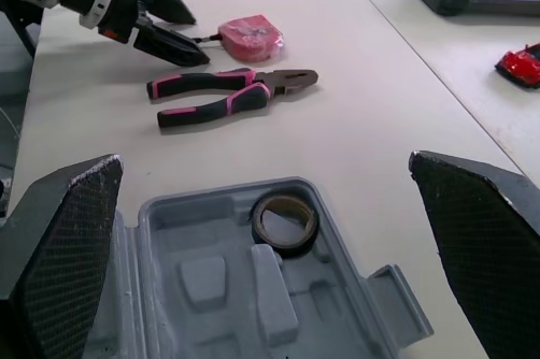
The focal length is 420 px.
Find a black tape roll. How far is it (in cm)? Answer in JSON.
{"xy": [276, 202], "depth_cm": 28.4}
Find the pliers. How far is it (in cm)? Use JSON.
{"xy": [255, 88], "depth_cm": 36.2}
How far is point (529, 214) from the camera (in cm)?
6.7
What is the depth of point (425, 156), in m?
0.094
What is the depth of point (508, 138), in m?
0.362
